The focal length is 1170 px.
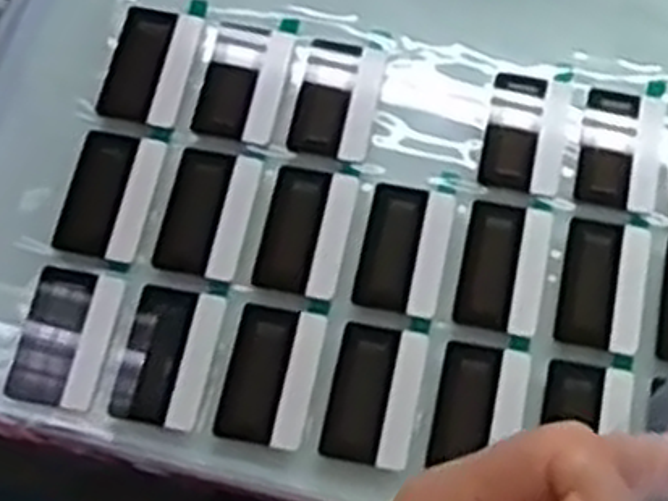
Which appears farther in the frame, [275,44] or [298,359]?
[275,44]

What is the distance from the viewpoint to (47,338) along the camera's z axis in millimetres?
472

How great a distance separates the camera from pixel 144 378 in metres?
0.467

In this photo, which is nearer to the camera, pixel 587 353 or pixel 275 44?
pixel 587 353

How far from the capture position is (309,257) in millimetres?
477

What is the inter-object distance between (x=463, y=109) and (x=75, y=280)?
0.572 ft

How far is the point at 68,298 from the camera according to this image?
0.476 meters

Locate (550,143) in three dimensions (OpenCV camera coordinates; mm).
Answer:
(91, -45, 488)

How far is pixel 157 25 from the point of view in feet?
1.681

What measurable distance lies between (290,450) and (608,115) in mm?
193

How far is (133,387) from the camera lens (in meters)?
0.470

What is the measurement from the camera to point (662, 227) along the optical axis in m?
0.475

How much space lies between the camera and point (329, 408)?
1.506 ft

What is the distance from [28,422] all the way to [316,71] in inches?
7.22

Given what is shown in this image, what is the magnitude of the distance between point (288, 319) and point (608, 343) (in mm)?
127

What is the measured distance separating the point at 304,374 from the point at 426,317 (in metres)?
0.053

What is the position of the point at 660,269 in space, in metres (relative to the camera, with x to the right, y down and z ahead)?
(0.133, 0.008, 0.469)

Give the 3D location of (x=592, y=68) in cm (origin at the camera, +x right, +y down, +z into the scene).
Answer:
(11.2, -7.9, 49.9)

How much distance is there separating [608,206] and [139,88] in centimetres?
20.4

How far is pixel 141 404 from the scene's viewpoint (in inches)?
18.31
